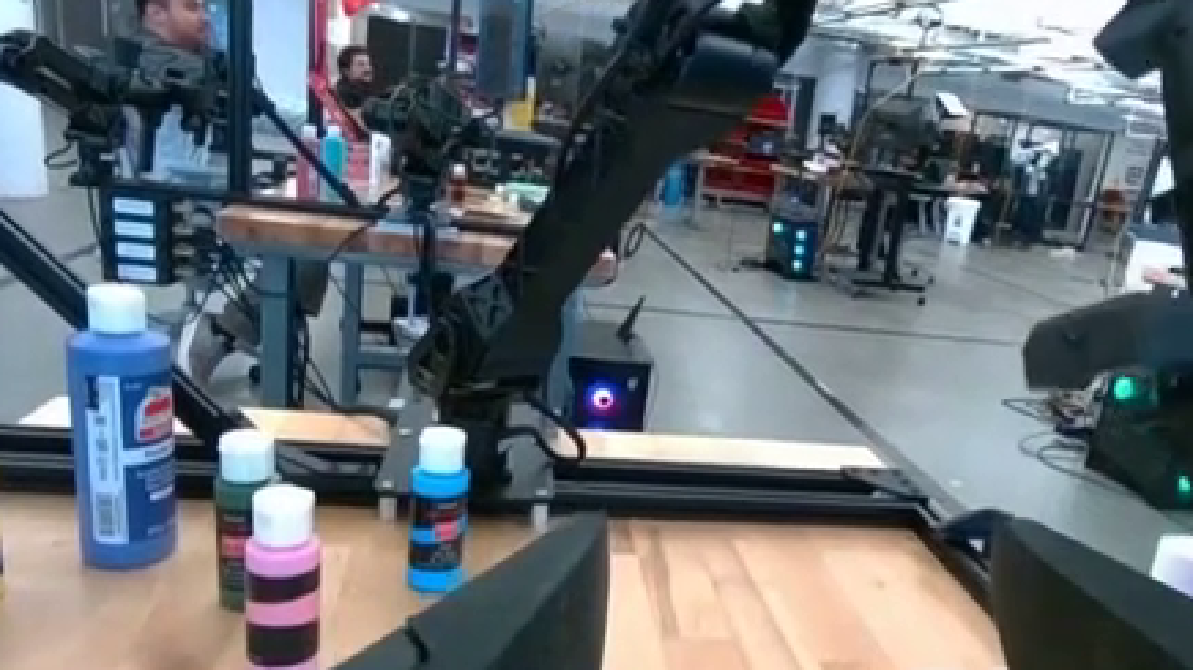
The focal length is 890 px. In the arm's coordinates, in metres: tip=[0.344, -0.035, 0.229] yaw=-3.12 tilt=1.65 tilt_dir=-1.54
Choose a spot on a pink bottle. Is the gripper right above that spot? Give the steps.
Pink bottle: at (283, 551)
Where the gripper would land: below the picture
Error right in the picture ~ -0.203 m
Error up in the picture ~ 0.286 m
Picture right, in the arm's axes = (cos(yaw), sin(yaw)) = (cos(-3.12), sin(-3.12)) = (-1.000, -0.022)
Picture up, in the arm's axes = (-sin(yaw), cos(yaw)) = (0.022, -1.000)
Move = error right * picture right + error up * picture up = -0.203 * (-1.000, -0.022) + 0.286 * (0.022, -1.000) = (0.209, -0.282) m
Goal = tip + move = (0.344, -0.035) + (0.209, -0.282) = (0.553, -0.317) m
Distance to move = sqrt(0.209**2 + (-0.282)**2) = 0.351 m
Lined up (within 0.02 m)? 0.351 >= 0.02, so no
